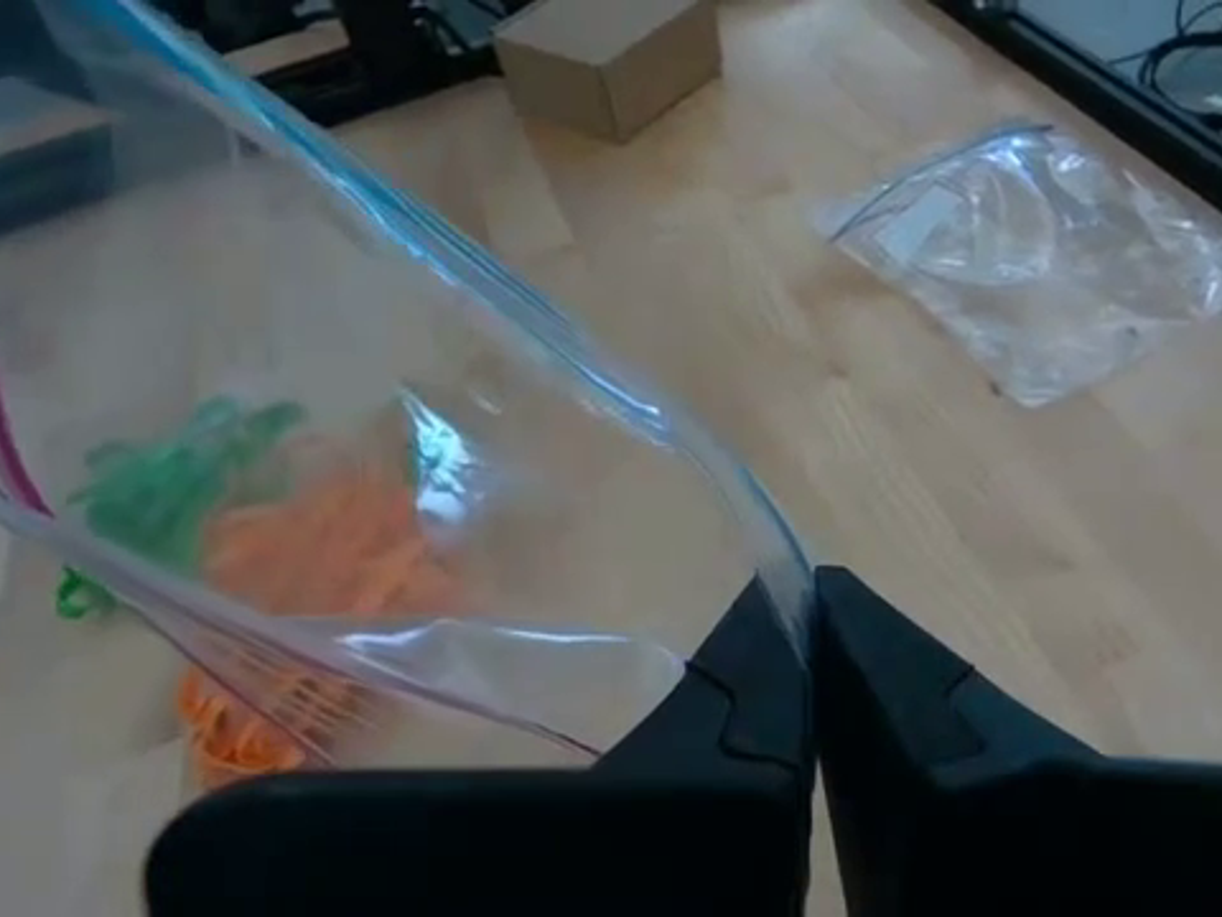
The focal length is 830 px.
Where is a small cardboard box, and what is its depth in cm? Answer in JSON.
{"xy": [602, 59], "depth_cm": 48.4}
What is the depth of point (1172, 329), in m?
0.37
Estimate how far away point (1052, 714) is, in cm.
27.3
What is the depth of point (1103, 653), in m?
0.28
